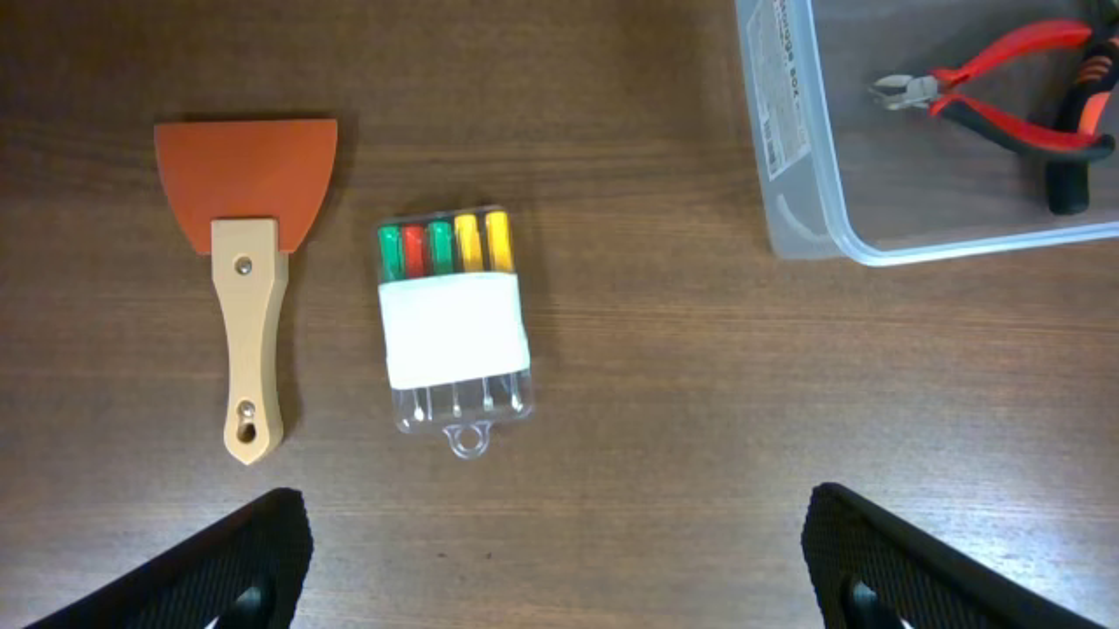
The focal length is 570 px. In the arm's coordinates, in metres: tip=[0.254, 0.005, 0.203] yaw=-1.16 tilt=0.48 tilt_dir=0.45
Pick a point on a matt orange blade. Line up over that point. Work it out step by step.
Matt orange blade: pixel (242, 168)
Going straight down, the gripper lands at: (567, 388)
Offset right in the image ≈ -0.173 m
Offset up in the image ≈ 0.117 m
Image right, in the arm's axes = (cos(yaw), sin(yaw)) = (cos(-1.16), sin(-1.16)) = (0.399, -0.917)
Image up, in the arm's axes = (-sin(yaw), cos(yaw)) = (0.917, 0.399)
Move = offset right × image right + offset up × image up = -0.173 × (0.399, -0.917) + 0.117 × (0.917, 0.399) = (0.038, 0.205) m
New position = tip + move = (0.254, 0.005) + (0.038, 0.205) = (0.292, 0.210) m
Distance to move = √(0.038² + 0.205²) = 0.208 m
Lined up already (within 0.02 m)? 0.208 ≥ 0.02, so no
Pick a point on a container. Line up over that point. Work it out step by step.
Container: pixel (457, 341)
Going straight down, the gripper lands at: (567, 388)
Offset right in the image ≈ -0.055 m
Offset up in the image ≈ 0.026 m
Image right, in the arm's axes = (cos(yaw), sin(yaw)) = (cos(-1.16), sin(-1.16)) = (0.399, -0.917)
Image up, in the arm's axes = (-sin(yaw), cos(yaw)) = (0.917, 0.399)
Move = offset right × image right + offset up × image up = -0.055 × (0.399, -0.917) + 0.026 × (0.917, 0.399) = (0.002, 0.061) m
New position = tip + move = (0.254, 0.005) + (0.002, 0.061) = (0.256, 0.066) m
Distance to move = √(0.002² + 0.061²) = 0.061 m
Lined up already (within 0.02 m)? 0.061 ≥ 0.02, so no
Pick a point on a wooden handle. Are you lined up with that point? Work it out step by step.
Wooden handle: pixel (250, 262)
Going straight down, the gripper lands at: (567, 388)
Offset right in the image ≈ -0.166 m
Offset up in the image ≈ 0.067 m
Image right, in the arm's axes = (cos(yaw), sin(yaw)) = (cos(-1.16), sin(-1.16)) = (0.399, -0.917)
Image up, in the arm's axes = (-sin(yaw), cos(yaw)) = (0.917, 0.399)
Move = offset right × image right + offset up × image up = -0.166 × (0.399, -0.917) + 0.067 × (0.917, 0.399) = (-0.005, 0.179) m
New position = tip + move = (0.254, 0.005) + (-0.005, 0.179) = (0.249, 0.184) m
Distance to move = √((-0.005)² + 0.179²) = 0.179 m
Lined up (within 0.02 m)? 0.179 ≥ 0.02, so no
